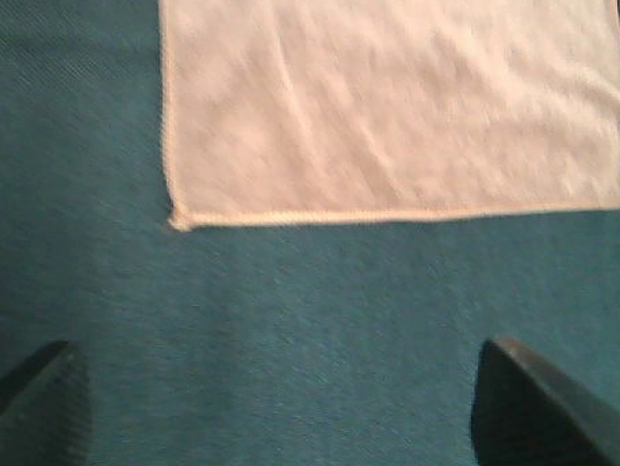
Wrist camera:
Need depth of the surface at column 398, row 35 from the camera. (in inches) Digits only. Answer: 14.5
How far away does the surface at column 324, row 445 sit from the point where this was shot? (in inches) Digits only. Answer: 11.9
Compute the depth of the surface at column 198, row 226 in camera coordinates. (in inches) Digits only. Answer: 11.4
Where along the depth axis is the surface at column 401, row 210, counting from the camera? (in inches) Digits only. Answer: 13.7
